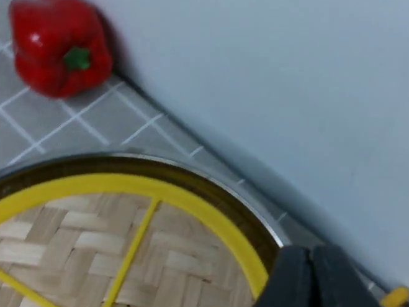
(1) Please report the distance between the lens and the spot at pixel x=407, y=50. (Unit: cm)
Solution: 28.4 cm.
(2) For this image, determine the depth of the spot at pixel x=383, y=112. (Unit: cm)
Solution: 33.2 cm.
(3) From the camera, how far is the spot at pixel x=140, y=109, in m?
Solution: 0.558 m.
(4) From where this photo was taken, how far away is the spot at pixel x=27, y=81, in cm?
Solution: 53.2 cm.
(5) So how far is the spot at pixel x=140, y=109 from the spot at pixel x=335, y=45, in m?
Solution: 0.272 m.
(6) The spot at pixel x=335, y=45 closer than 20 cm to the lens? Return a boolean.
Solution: False
